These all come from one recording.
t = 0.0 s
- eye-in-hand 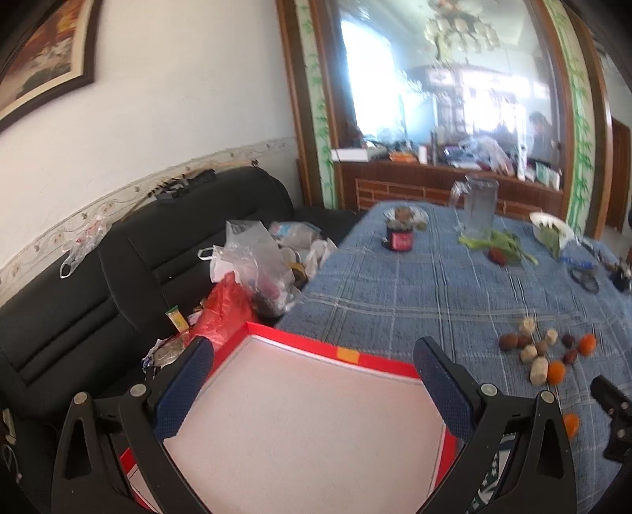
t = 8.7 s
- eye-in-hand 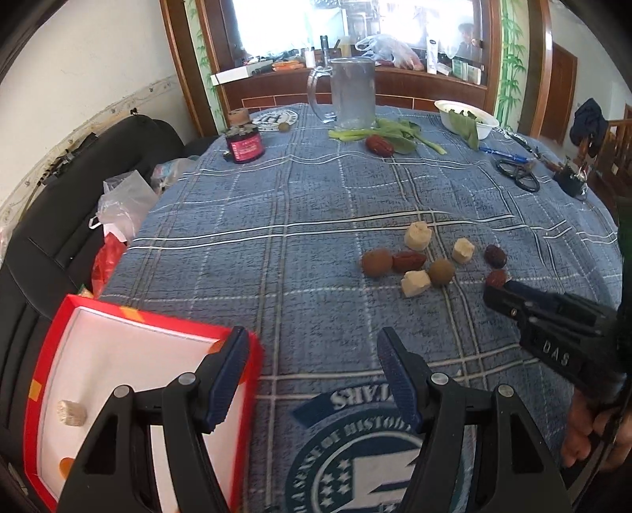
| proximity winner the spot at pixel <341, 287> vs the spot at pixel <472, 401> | the spot at pixel <472, 401> |
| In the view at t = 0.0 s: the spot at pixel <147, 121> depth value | 0.806 meters |
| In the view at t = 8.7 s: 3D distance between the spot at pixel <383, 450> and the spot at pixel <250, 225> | 0.245 meters |
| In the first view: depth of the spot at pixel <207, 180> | 1.067 meters |
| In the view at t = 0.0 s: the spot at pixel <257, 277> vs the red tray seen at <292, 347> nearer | the red tray seen at <292, 347> |
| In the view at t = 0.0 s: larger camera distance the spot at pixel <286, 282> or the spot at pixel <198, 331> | the spot at pixel <286, 282> |
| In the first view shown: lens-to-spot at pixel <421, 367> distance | 0.097 meters |
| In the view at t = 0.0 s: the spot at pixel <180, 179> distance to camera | 1.019 meters |
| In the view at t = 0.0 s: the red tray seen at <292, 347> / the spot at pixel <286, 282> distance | 0.547 meters |
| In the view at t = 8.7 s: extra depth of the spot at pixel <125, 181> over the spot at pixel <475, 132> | 0.225 meters |
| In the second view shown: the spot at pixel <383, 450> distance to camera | 0.118 meters |
